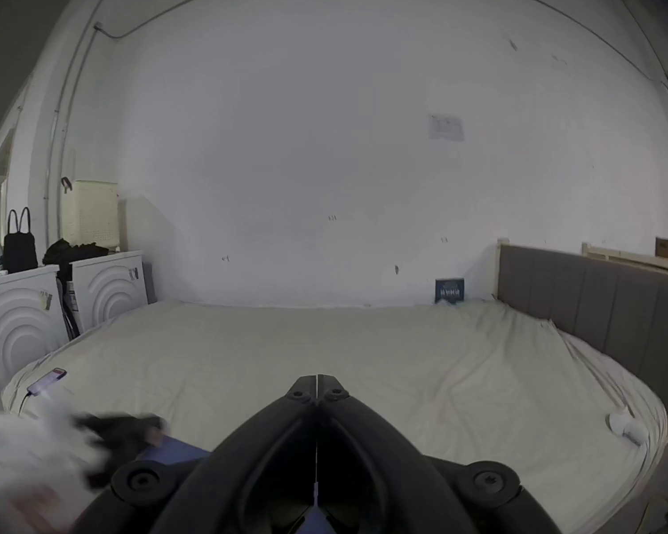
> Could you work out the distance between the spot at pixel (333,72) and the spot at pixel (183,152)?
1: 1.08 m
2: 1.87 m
1
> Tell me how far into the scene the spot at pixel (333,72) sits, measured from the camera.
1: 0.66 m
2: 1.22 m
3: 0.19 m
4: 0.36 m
2
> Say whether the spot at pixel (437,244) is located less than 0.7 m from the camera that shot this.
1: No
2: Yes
1
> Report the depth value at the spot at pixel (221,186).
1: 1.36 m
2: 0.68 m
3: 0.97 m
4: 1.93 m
1
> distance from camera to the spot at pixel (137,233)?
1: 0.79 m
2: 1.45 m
2
